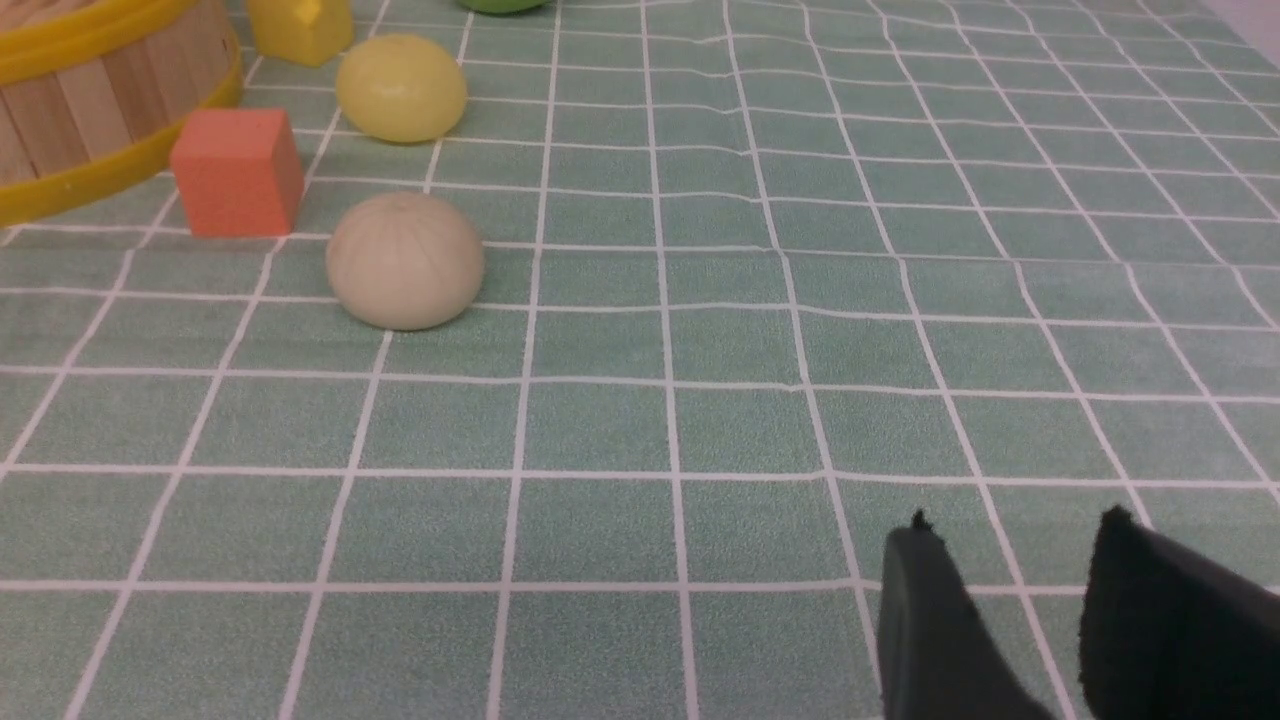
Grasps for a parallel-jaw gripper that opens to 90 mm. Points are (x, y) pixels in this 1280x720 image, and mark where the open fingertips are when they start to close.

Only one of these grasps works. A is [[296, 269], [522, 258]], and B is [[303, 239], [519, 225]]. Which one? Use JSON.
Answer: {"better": "A", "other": "slips"}

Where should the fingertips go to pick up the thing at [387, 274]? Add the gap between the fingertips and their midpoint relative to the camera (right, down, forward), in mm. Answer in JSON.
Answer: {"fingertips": [[282, 284], [533, 273]], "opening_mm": 87, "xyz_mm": [-89, -35, 324]}

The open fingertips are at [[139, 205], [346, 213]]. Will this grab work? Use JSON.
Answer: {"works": true}

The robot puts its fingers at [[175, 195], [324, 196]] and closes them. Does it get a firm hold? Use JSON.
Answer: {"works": true}

